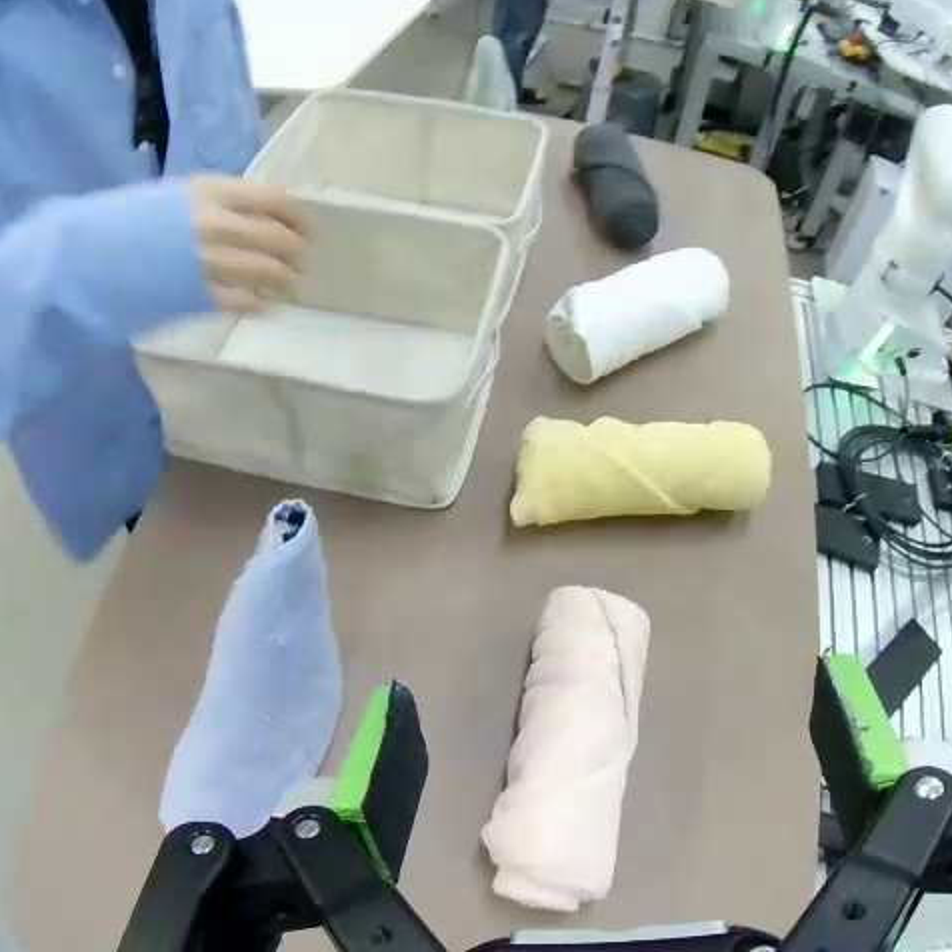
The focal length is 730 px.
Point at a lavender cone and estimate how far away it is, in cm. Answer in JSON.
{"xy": [261, 683], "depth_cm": 40.2}
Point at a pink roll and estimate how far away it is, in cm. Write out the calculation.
Pixel: (575, 741)
Opposite edges: (515, 740), (630, 760)
Span in pixels = √((630 - 515)² + (760 - 740)²) = 117 px
True span ≈ 7.7 cm
Depth = focal length × true span / span in pixels = 730 × 7.7 / 117 = 48.0 cm
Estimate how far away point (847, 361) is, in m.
1.017
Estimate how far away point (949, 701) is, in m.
0.731
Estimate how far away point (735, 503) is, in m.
0.612
